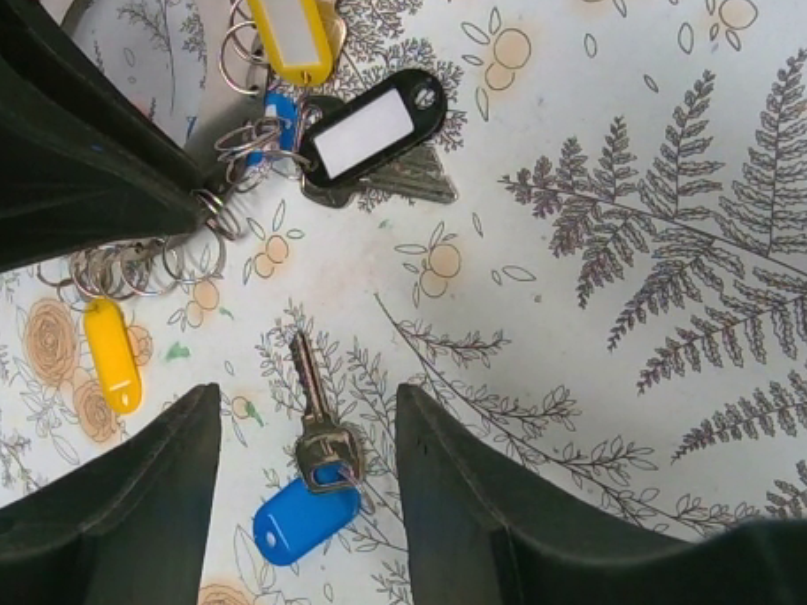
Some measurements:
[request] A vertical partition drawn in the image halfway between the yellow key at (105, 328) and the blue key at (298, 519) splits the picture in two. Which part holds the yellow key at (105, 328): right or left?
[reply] left
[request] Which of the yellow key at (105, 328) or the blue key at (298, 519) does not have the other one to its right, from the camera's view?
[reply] the blue key
